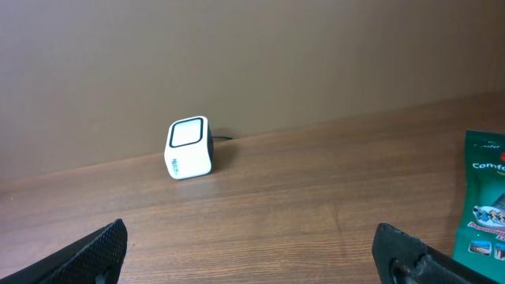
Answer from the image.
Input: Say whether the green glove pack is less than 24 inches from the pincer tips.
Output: yes
